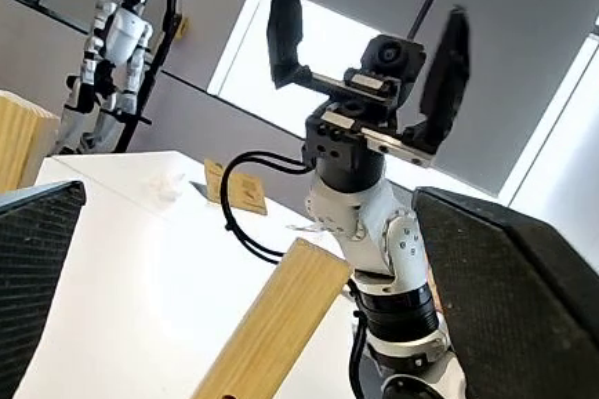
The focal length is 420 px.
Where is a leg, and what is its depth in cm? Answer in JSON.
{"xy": [253, 351], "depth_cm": 15.7}
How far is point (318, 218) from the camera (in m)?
0.321
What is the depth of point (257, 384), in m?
0.155
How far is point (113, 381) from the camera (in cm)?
40.1
